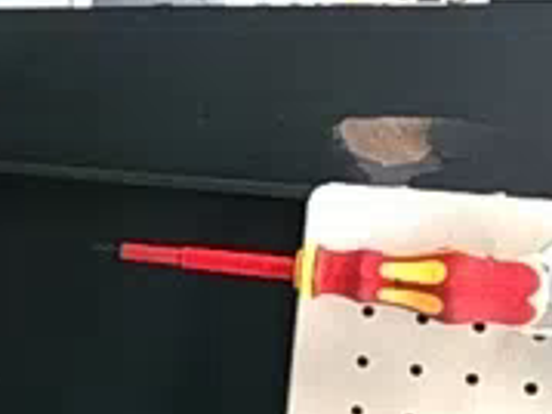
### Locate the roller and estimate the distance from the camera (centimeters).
Not in the image.

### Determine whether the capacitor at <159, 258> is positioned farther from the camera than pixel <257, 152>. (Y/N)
Not in the image.

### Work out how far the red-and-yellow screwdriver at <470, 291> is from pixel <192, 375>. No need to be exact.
Approx. 23 centimeters.

